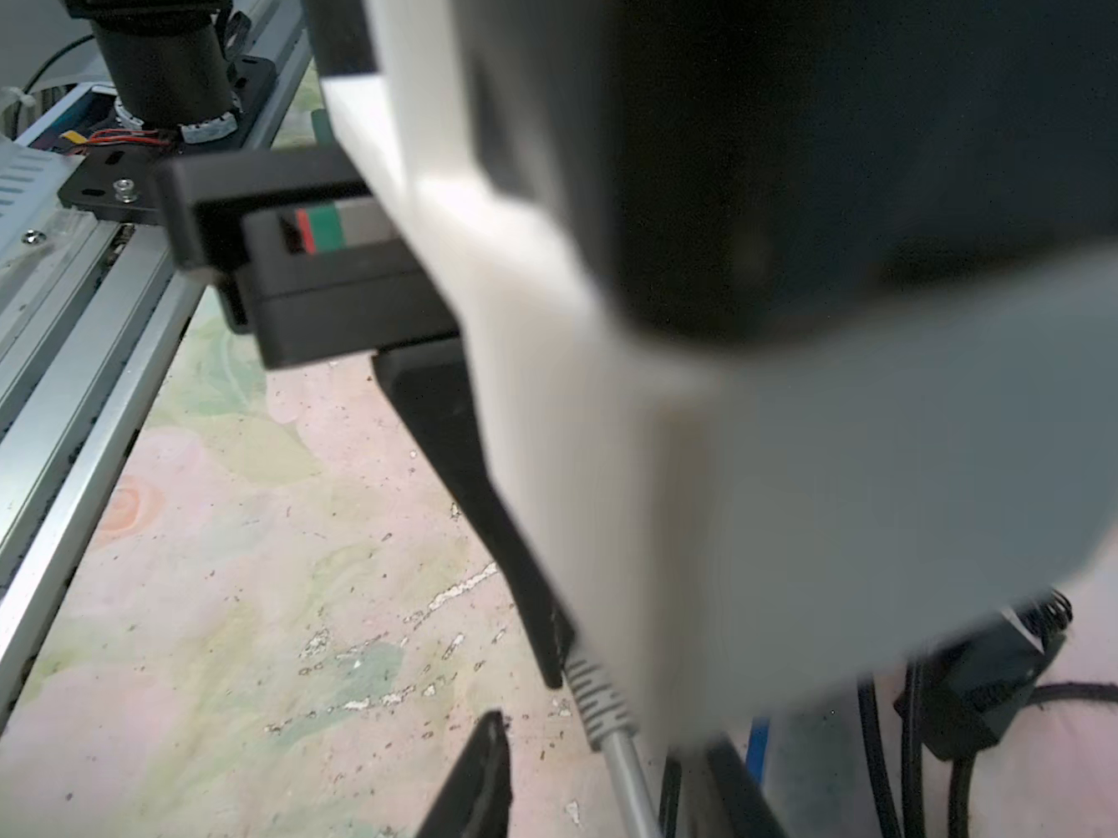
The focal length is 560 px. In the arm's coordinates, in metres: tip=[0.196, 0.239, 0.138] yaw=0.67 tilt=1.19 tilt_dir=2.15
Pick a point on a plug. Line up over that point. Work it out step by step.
Plug: at (597, 698)
Going straight down, the gripper lands at: (500, 836)
Offset right in the picture ≈ 0.007 m
Offset up in the picture ≈ 0.010 m
Picture right, in the arm's axes = (cos(yaw), sin(yaw)) = (cos(0.67), sin(0.67)) = (0.784, 0.621)
Picture up, in the arm's axes = (-sin(yaw), cos(yaw)) = (-0.621, 0.784)
Move = offset right × picture right + offset up × picture up = 0.007 × (0.784, 0.621) + 0.010 × (-0.621, 0.784) = (-0.001, 0.012) m
New position = tip + move = (0.196, 0.239) + (-0.001, 0.012) = (0.195, 0.251) m
Distance to move = √((-0.001)² + 0.012²) = 0.012 m
Lined up before the move (within 0.02 m)? 0.012 < 0.02, so yes
